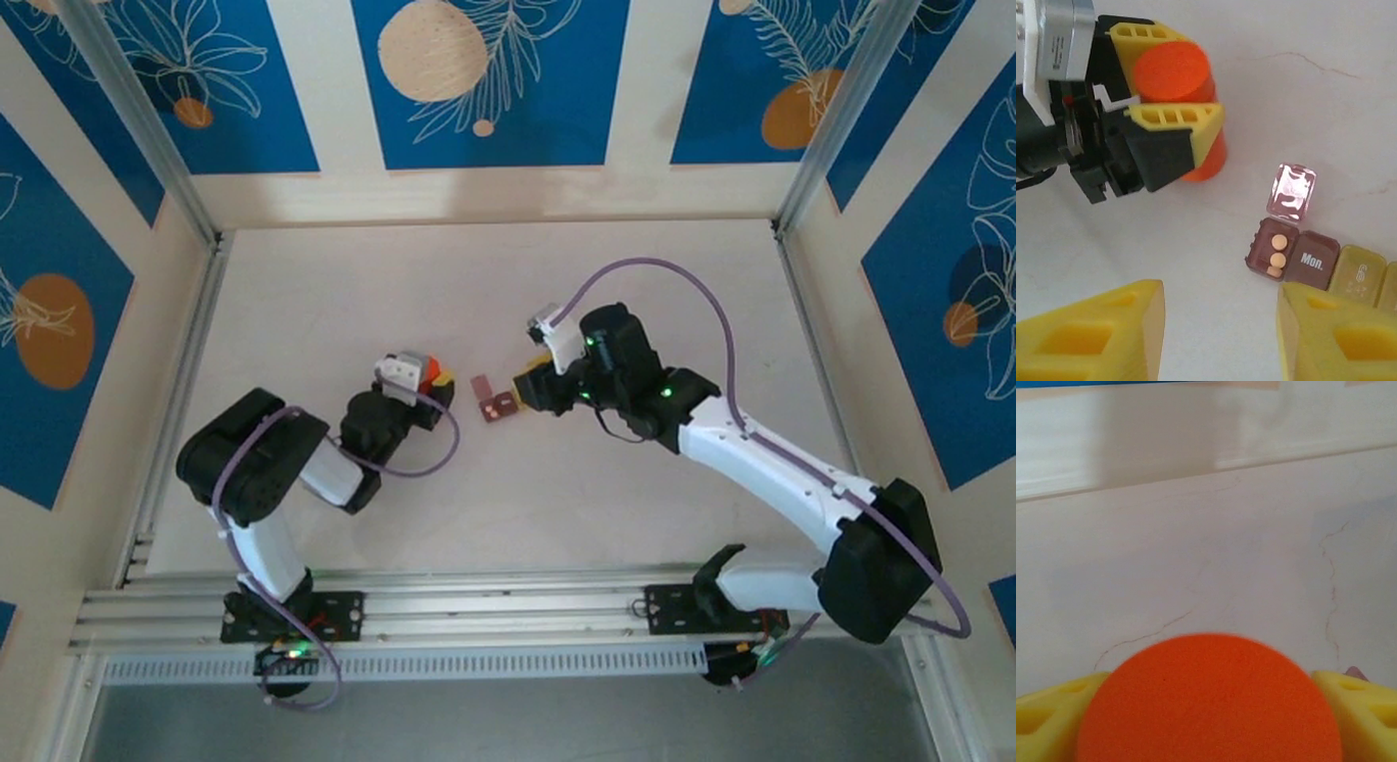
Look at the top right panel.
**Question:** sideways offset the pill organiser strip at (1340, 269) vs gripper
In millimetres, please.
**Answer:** Something like 77 millimetres right.

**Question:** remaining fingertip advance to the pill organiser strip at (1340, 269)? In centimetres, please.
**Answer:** About 12.7 centimetres.

